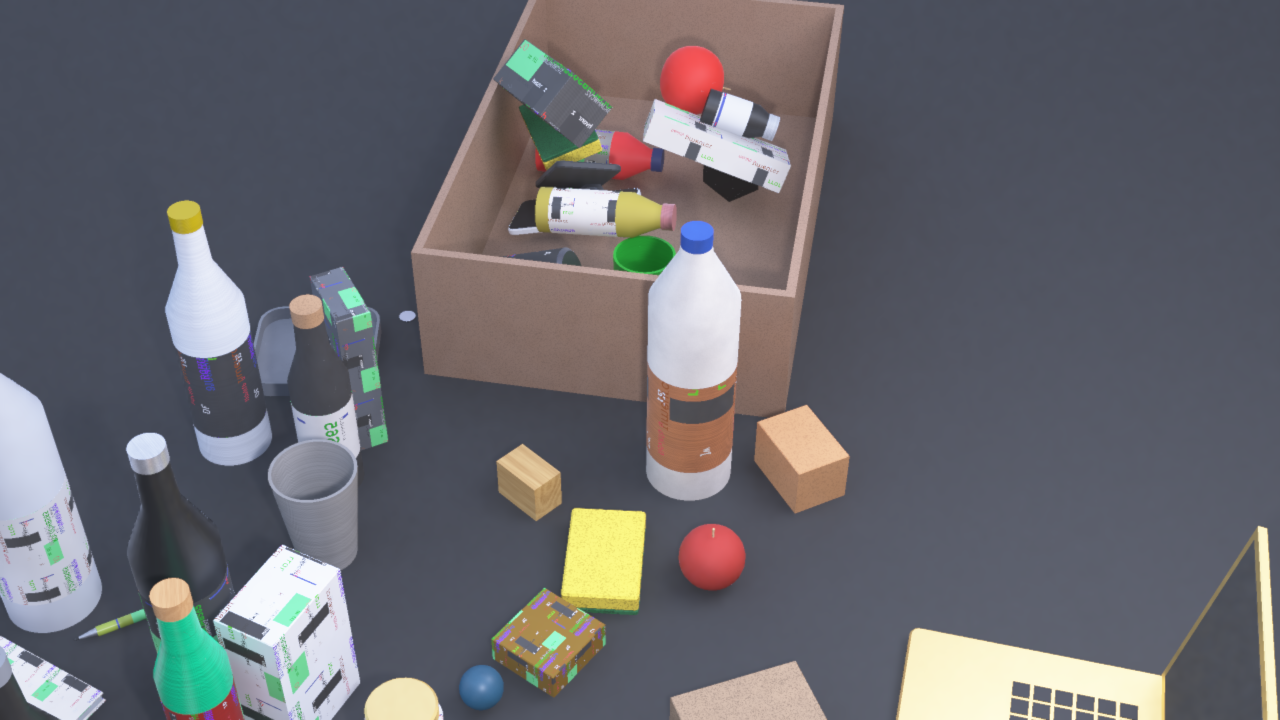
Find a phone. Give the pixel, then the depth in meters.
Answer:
[577,174], 1.879 meters

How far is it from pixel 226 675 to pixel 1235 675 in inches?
31.81

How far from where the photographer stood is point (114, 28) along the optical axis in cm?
233.1

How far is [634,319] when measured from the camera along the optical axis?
1670 millimetres

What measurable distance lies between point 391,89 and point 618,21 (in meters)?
0.337

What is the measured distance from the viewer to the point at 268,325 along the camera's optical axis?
183.2 cm

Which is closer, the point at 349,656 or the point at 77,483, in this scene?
the point at 349,656

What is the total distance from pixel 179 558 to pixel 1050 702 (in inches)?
30.26

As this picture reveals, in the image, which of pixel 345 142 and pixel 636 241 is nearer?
pixel 636 241

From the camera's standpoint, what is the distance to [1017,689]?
1446 millimetres

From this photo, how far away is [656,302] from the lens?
4.909 ft

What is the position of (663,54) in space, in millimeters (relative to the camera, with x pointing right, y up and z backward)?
(31, 408, -2138)

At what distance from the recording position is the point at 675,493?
1.632 metres

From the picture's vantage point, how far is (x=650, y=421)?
5.242 ft

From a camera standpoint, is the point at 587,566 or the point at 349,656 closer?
the point at 349,656

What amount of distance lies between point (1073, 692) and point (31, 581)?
949mm

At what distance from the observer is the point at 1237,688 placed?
125.4 cm

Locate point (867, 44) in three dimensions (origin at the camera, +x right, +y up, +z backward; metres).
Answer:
(0.328, 0.455, -2.311)
